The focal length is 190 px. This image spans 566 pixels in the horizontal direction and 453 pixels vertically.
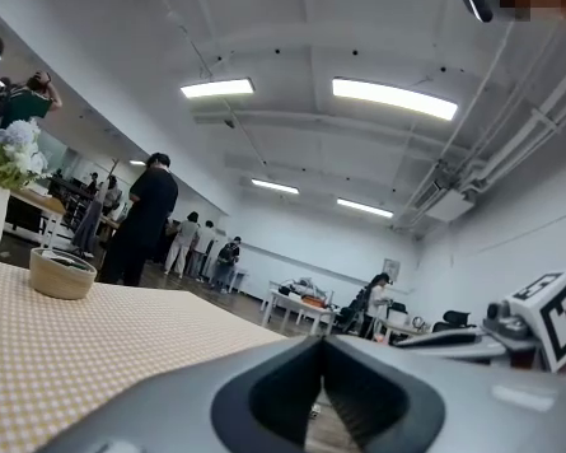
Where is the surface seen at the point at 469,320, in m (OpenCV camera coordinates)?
(2.505, 1.269, 1.685)

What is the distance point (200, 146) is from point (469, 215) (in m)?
5.868

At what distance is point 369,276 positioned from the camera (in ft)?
15.105

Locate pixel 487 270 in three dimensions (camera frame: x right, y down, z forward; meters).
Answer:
(2.701, 0.556, 1.652)

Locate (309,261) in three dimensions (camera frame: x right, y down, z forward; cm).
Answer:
(71.0, 94.6, 507.0)

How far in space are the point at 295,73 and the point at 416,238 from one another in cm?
486.2

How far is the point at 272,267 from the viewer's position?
5267 mm

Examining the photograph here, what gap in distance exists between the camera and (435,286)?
2.980m

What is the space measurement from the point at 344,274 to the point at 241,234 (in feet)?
10.439

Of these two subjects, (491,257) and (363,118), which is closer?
(491,257)

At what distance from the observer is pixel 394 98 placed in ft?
4.776

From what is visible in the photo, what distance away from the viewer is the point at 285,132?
360.2 centimetres

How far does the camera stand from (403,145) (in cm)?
251.0

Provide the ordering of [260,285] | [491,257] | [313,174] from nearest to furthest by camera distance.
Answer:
[491,257]
[313,174]
[260,285]

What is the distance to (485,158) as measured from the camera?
1.767 m

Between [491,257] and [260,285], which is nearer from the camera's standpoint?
[491,257]

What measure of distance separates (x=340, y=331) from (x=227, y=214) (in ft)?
15.172

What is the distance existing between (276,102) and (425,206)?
3285mm

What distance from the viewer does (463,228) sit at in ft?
8.389

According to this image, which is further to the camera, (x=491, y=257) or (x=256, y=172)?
(x=256, y=172)

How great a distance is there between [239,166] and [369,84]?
166.57 inches

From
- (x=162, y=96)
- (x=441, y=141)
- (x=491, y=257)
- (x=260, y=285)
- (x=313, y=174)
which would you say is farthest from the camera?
(x=260, y=285)

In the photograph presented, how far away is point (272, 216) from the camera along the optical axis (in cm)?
565.7
